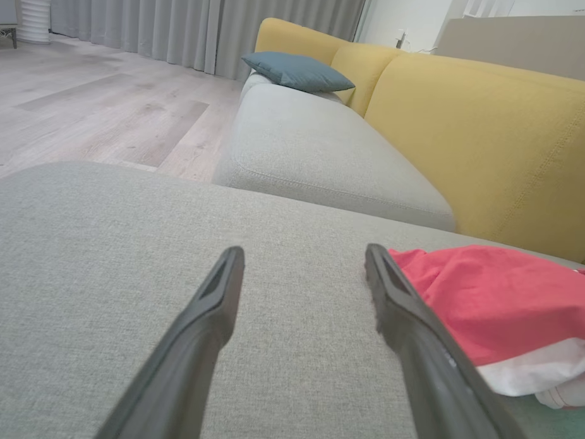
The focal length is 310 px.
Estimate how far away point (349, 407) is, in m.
0.203
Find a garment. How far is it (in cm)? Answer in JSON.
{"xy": [573, 343], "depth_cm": 19.9}
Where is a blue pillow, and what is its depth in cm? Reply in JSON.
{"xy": [295, 71], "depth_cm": 155.6}
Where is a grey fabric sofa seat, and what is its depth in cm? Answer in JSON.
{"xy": [306, 153], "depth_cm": 68.8}
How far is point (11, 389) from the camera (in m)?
0.162
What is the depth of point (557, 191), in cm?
61.3
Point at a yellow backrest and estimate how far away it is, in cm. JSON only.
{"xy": [531, 144], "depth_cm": 61.7}
